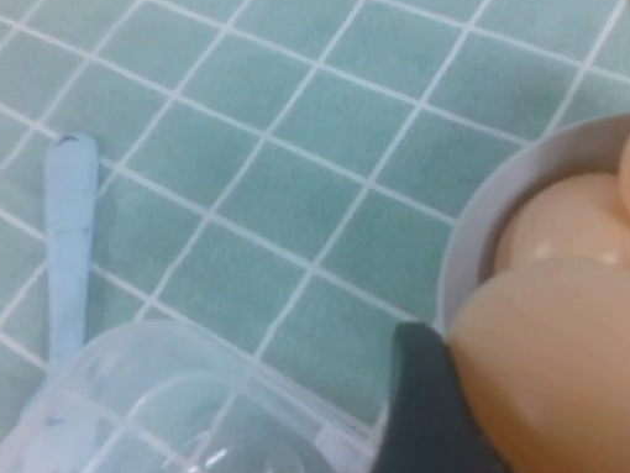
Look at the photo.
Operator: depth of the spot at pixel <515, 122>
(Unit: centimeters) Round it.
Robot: 27 cm.
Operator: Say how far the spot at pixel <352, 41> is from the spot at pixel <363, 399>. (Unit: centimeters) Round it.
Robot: 15 cm.
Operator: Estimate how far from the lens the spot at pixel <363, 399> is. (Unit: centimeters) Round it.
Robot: 24 cm.
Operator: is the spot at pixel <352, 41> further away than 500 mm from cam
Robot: No.
